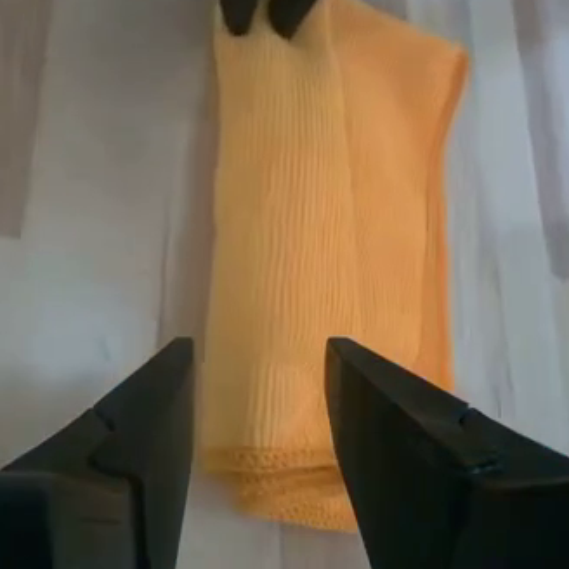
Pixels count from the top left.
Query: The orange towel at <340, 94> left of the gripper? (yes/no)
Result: no
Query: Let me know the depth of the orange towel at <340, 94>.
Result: 0.217 meters
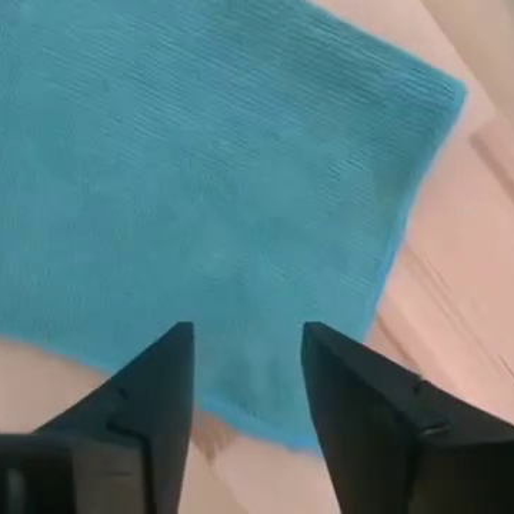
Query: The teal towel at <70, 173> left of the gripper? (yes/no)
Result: yes
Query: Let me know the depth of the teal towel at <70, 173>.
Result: 0.152 meters
